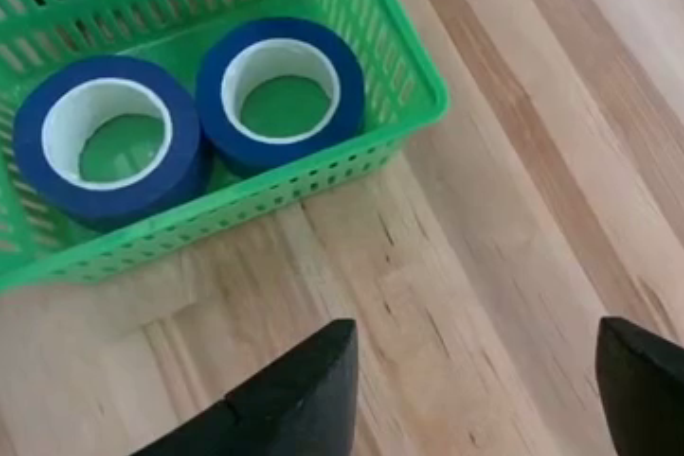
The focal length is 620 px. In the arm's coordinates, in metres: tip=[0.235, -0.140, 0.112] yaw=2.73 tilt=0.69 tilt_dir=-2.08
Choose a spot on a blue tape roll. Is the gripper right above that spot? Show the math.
Blue tape roll: pixel (103, 87)
Spot straight below the gripper: (428, 394)
Gap right in the picture ≈ -0.120 m
Gap up in the picture ≈ 0.103 m
Picture right, in the arm's axes = (cos(yaw), sin(yaw)) = (cos(2.73), sin(2.73)) = (-0.916, 0.400)
Picture up, in the arm's axes = (-sin(yaw), cos(yaw)) = (-0.400, -0.916)
Move = gap right · picture right + gap up · picture up = -0.120 · (-0.916, 0.400) + 0.103 · (-0.400, -0.916) = (0.069, -0.142) m
New position = tip + move = (0.235, -0.140) + (0.069, -0.142) = (0.304, -0.282) m
Distance to move = √(0.069² + (-0.142)²) = 0.158 m
Lined up (within 0.02 m)? 0.158 ≥ 0.02, so no
